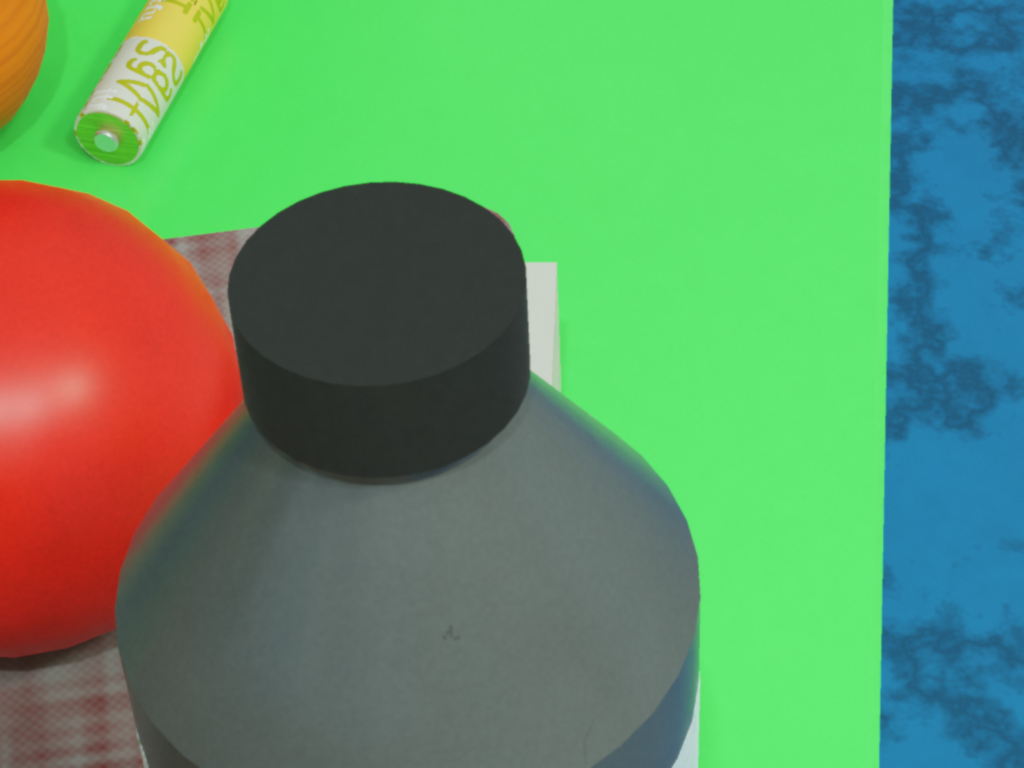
Estimate the camera's range to the spot at [611, 560]. [cm] -> 27.9
How much further away from here is the spot at [172, 403] than the spot at [173, 750]? [cm] -> 11.2
What's farther from the viewpoint: the spot at [276, 501] or the battery at [144, 78]? -> battery at [144, 78]
What's the camera depth reading for the spot at [696, 507]? [cm] -> 44.6
How far away does the spot at [295, 622] sit from the point where this was shot? [cm] -> 26.9
Tell me how far into the scene the spot at [343, 671] sits, measured from the camera. [cm] -> 26.9
Find the distance between the battery at [144, 78] and the spot at [696, 507]. [cm] -> 14.8
Measure the spot at [172, 403] to the spot at [295, 622], straight line. [cm] -> 12.9
